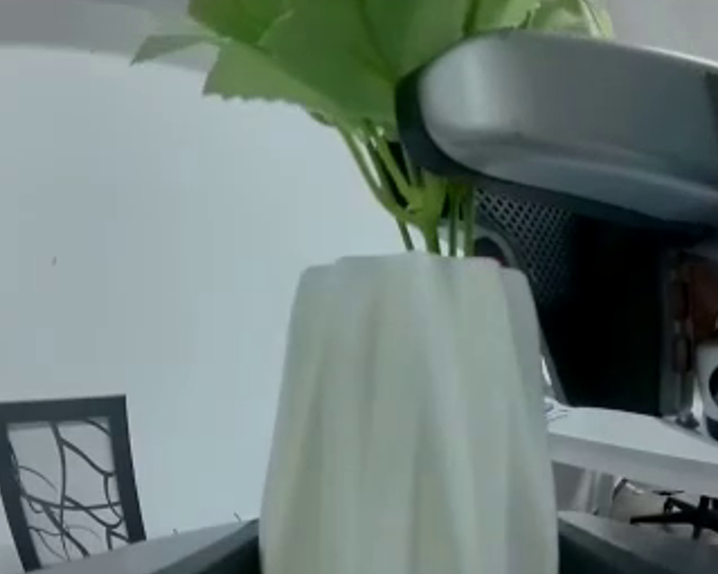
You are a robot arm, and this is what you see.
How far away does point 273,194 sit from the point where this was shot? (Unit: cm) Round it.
50 centimetres
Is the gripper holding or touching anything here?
A pale vase sits between the dark gripper parts at the bottom edge, but it isn't clear whether they are actually gripping it.
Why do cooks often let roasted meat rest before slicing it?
Resting helps the meat keep more of its juices when it is cut.
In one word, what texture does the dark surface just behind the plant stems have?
Mesh
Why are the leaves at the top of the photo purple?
The leaves aren't purple; they are green.
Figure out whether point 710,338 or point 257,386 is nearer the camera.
point 710,338
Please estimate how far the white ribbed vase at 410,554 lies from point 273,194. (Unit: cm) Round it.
50 centimetres
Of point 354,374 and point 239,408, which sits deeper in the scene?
point 239,408
